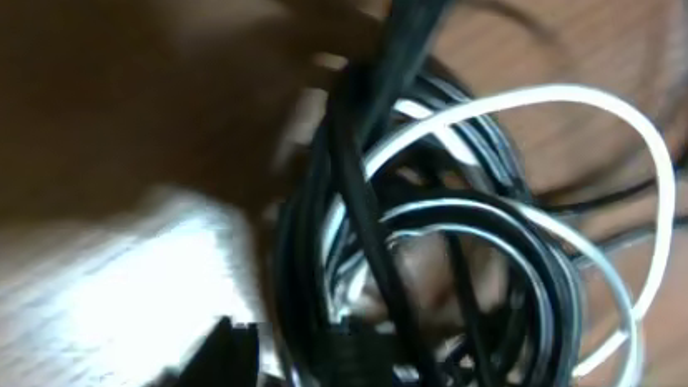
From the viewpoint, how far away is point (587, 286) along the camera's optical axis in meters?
0.179

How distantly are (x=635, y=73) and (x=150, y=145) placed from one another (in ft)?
0.441

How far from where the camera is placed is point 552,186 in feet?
0.525

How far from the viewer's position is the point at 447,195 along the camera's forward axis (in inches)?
5.04

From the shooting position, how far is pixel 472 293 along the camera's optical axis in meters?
0.151

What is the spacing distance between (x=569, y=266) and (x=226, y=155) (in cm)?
8.8

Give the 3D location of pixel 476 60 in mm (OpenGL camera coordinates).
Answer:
(32, 33, -135)

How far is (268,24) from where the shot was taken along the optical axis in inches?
4.37

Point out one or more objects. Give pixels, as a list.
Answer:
- black cable (421, 7)

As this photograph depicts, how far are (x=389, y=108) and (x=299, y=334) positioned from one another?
53 mm

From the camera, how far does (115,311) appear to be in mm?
117

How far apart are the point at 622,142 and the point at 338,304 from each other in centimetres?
10.1

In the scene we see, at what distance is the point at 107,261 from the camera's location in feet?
0.370

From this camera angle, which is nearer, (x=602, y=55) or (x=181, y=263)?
(x=181, y=263)

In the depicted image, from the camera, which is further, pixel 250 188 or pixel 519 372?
pixel 519 372

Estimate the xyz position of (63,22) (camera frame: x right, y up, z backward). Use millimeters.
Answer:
(-53, 32, -95)

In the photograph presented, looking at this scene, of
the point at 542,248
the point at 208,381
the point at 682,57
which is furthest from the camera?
the point at 682,57

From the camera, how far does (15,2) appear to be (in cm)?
9.0
